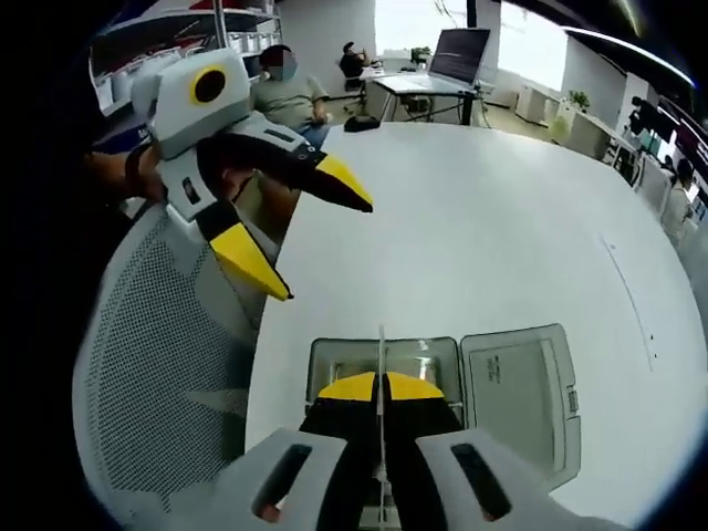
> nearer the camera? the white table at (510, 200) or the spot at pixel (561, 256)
The spot at pixel (561, 256).
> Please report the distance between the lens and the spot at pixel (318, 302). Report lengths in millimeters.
258 mm.
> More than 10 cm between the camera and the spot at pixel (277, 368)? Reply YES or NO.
YES.
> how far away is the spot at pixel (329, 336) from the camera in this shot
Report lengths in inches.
9.2 in.
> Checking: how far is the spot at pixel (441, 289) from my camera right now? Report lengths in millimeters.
259 mm.
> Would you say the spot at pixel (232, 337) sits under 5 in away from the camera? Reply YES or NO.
NO.
